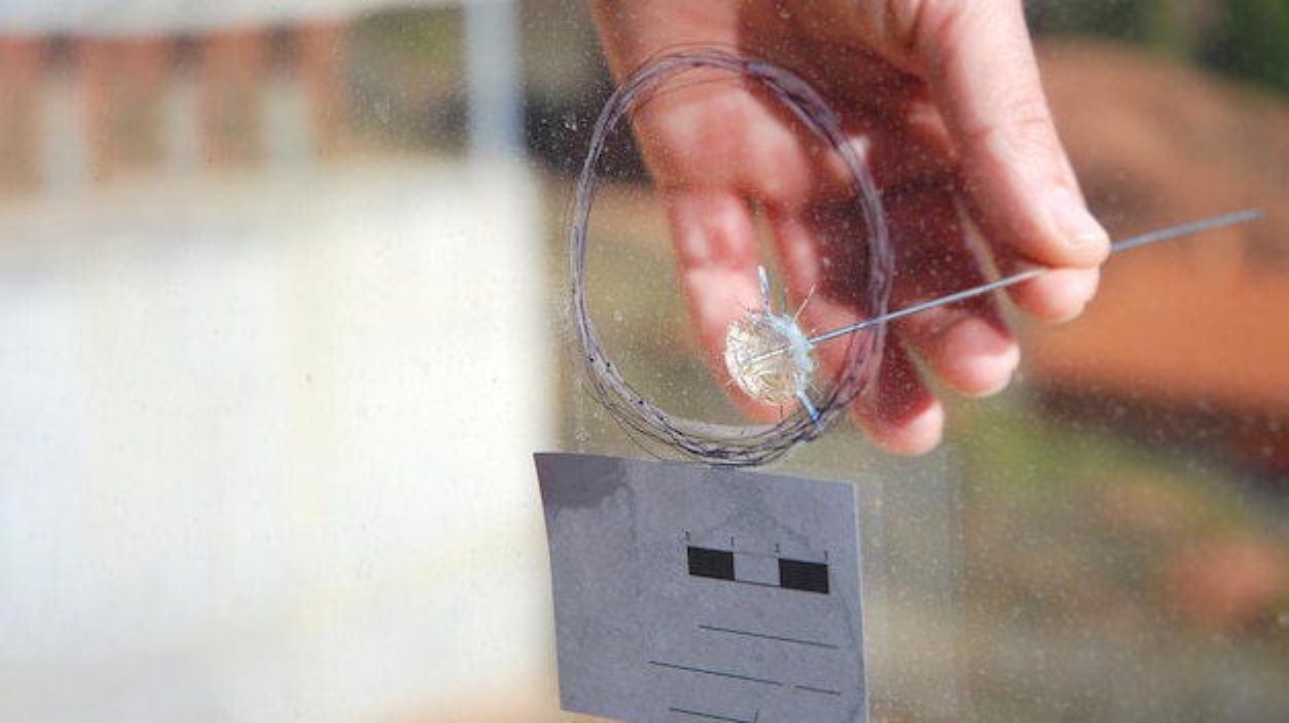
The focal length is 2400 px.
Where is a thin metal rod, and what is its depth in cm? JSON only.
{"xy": [1028, 274], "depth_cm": 59.9}
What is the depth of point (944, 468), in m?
0.627
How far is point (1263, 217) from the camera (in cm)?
55.5
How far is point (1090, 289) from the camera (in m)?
0.587
